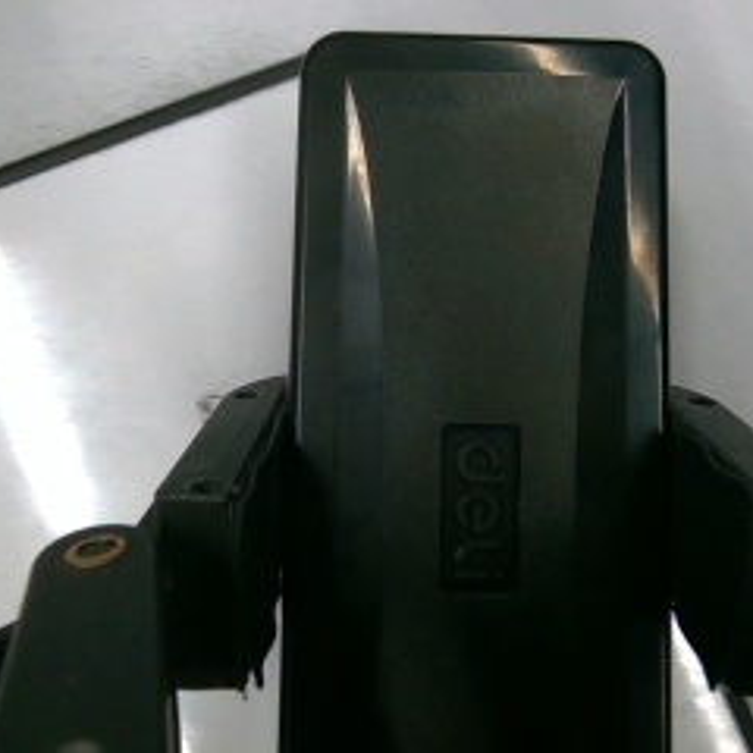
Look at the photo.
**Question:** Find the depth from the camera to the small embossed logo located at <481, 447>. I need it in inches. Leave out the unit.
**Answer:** 2.9

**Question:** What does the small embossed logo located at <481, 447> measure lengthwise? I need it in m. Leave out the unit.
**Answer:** 0.018

